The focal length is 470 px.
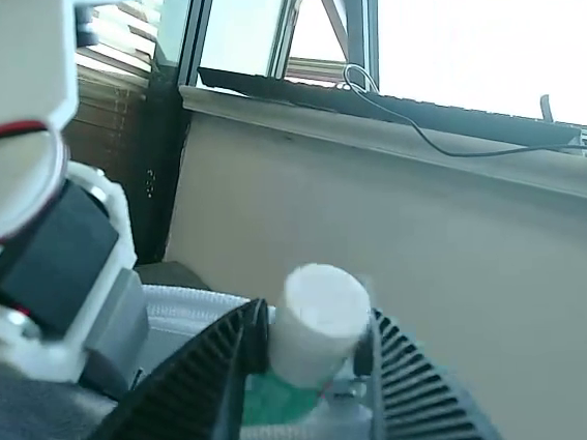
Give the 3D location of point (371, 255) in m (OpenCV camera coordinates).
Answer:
(0.083, 0.038, 0.493)

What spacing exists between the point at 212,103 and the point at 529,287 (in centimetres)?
44.0

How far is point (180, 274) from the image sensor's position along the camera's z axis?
0.677 meters

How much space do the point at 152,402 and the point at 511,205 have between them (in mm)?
379

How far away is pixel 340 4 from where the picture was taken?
968mm

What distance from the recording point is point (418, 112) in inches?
16.79

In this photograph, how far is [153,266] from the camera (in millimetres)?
689

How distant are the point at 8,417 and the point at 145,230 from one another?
1.275 ft

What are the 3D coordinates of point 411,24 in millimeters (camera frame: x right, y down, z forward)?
(209, -346, 826)

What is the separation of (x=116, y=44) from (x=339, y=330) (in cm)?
64.7

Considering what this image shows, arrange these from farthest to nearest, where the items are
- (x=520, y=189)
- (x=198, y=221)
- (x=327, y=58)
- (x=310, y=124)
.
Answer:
(x=327, y=58) > (x=198, y=221) > (x=310, y=124) > (x=520, y=189)

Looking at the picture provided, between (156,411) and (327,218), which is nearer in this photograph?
(156,411)

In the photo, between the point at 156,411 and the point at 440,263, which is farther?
the point at 440,263

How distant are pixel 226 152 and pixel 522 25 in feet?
1.601

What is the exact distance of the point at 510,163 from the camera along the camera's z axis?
0.373 m

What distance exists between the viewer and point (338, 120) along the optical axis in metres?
0.484

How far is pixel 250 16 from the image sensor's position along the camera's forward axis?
718 mm

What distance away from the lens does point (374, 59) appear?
0.893 meters

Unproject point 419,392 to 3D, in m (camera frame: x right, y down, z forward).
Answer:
(0.025, 0.034, 0.091)

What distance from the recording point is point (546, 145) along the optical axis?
0.362m

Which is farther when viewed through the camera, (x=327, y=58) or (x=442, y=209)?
(x=327, y=58)

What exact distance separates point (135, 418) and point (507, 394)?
0.409 m

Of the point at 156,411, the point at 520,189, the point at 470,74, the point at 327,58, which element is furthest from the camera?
the point at 327,58
